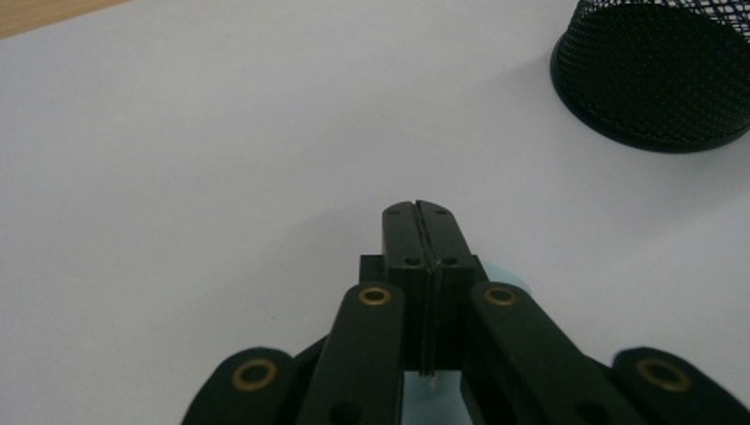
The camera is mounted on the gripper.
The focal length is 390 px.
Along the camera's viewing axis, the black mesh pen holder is 15.2 cm out.
